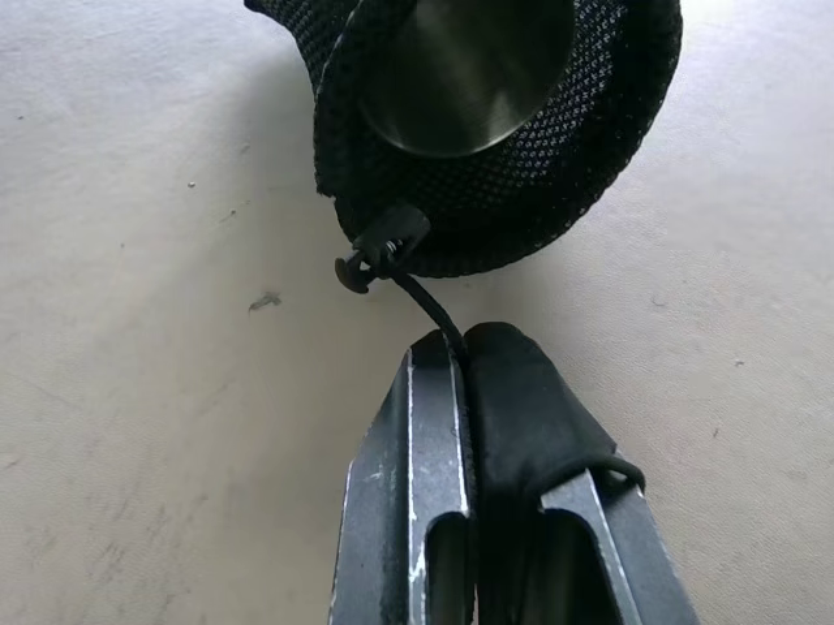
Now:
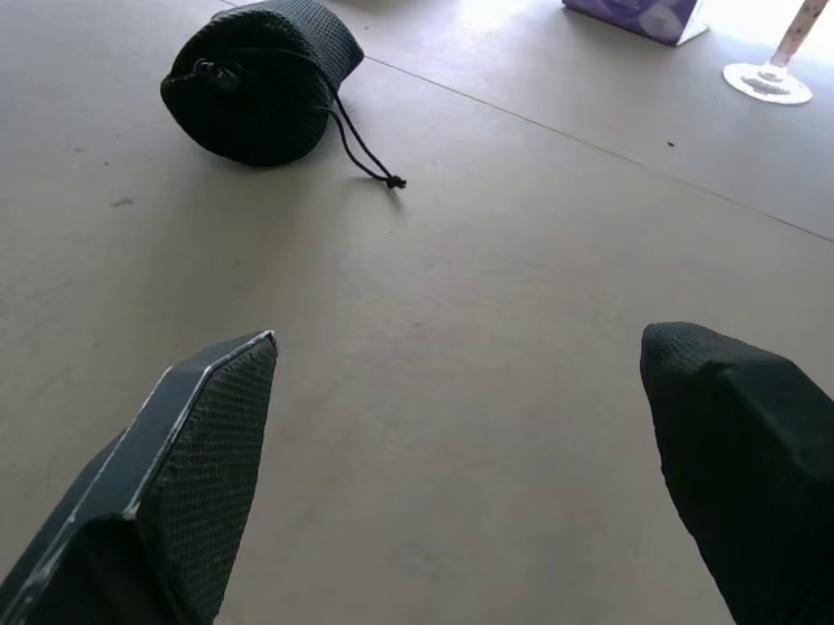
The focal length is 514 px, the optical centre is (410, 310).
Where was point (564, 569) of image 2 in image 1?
out of view
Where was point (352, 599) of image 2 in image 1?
out of view
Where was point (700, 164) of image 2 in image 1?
out of view
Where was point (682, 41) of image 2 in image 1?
out of view
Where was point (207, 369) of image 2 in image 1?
on the gripper
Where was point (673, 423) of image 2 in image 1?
on the gripper
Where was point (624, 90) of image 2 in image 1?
out of view
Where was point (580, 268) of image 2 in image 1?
out of view
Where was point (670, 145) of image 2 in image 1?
out of view
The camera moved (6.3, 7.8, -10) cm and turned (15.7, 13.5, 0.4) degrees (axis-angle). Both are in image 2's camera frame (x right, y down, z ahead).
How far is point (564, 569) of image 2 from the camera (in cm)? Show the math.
Same point in image 1: out of view, so can't triangulate
Estimated depth ~ 12.4 cm
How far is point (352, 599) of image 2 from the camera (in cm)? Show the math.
Same point in image 1: out of view, so can't triangulate
Estimated depth ~ 12.4 cm
